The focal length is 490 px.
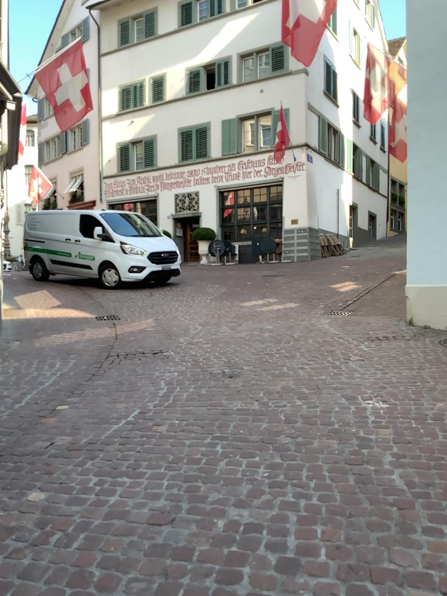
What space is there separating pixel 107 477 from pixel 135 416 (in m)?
0.85

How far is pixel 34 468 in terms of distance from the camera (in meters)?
2.83

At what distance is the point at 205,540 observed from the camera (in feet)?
6.74

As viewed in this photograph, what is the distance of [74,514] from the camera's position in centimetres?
231

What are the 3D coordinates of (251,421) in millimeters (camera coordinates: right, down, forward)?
(181, 841, 3295)

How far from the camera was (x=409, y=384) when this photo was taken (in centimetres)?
388

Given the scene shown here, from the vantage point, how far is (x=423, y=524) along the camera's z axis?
208cm

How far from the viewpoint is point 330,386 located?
3.92 meters

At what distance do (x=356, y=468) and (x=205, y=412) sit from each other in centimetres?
125

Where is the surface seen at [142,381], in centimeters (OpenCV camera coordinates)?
(-72, 75, 430)

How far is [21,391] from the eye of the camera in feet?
13.6

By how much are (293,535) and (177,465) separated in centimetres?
88

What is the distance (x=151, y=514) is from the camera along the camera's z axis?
227 centimetres

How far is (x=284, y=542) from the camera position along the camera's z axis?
2012 millimetres

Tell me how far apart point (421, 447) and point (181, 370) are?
236 cm

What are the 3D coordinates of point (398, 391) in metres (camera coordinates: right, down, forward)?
(1.32, 0.72, 3.73)
